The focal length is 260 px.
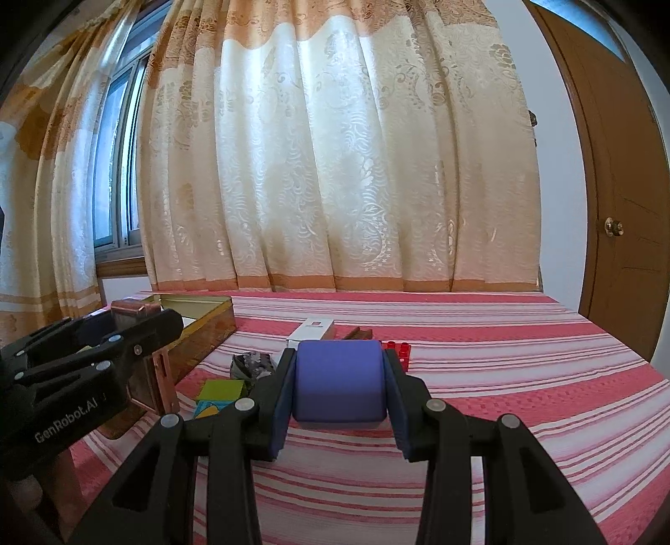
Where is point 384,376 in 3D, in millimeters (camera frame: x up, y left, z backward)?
(-37, -19, -102)

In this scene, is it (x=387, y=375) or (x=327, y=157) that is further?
(x=327, y=157)

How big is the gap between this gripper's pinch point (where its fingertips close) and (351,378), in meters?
0.028

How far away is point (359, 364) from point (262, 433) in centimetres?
5.2

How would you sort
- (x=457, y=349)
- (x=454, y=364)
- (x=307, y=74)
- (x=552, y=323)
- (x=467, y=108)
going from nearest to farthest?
1. (x=454, y=364)
2. (x=457, y=349)
3. (x=552, y=323)
4. (x=467, y=108)
5. (x=307, y=74)

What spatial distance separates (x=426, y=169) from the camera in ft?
1.553

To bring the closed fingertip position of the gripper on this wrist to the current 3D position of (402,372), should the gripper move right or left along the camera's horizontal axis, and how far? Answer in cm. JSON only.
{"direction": "right", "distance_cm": 2.4}

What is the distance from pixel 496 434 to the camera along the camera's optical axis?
0.192 ft

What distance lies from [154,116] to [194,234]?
1.336 ft

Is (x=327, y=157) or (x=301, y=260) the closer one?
(x=327, y=157)

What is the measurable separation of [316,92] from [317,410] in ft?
2.018

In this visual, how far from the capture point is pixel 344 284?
58.6 centimetres

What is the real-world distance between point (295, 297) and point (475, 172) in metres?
0.471

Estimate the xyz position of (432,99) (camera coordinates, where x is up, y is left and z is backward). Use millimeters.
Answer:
(401, -201, -410)

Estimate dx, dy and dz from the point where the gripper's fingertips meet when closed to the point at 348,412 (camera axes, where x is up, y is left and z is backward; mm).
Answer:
(-12, -3, 36)

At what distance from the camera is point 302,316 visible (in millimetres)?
447

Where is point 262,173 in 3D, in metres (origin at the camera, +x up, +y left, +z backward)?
(0.275, 0.181, -0.553)

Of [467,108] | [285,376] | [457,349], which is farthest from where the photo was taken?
[467,108]

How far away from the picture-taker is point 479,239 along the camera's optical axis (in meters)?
0.494

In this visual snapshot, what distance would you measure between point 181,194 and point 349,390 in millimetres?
680

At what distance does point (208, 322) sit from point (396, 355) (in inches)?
11.39

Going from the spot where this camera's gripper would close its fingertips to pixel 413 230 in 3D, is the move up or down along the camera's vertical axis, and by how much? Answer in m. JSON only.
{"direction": "up", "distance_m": 0.161}

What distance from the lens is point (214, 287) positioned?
624mm

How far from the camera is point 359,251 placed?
0.554m

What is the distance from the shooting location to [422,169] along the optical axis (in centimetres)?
47.6

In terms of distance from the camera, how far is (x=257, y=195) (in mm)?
567
